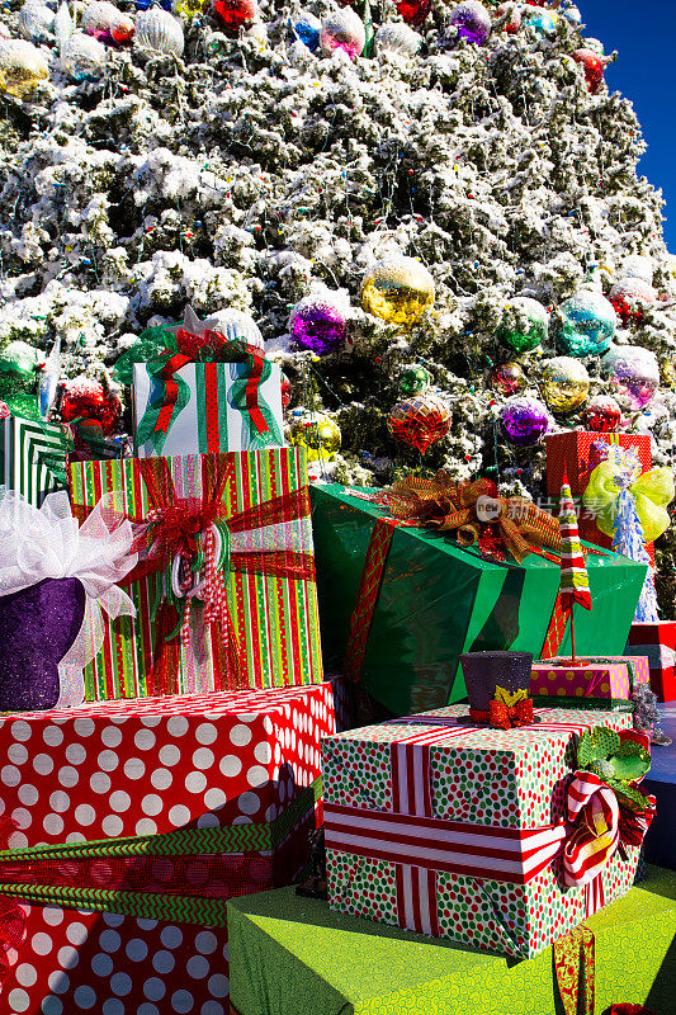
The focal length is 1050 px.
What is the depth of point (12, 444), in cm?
233.7
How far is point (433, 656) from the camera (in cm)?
217.6
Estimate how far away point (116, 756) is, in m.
1.932
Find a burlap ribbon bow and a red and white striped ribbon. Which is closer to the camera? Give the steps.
Burlap ribbon bow: pixel (473, 513), depth ≈ 226.8 cm
Red and white striped ribbon: pixel (455, 838), depth ≈ 161.4 cm
Comparison: 161.4 < 226.8
Closer: red and white striped ribbon
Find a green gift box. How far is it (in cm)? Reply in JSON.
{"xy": [447, 602], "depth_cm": 214.0}
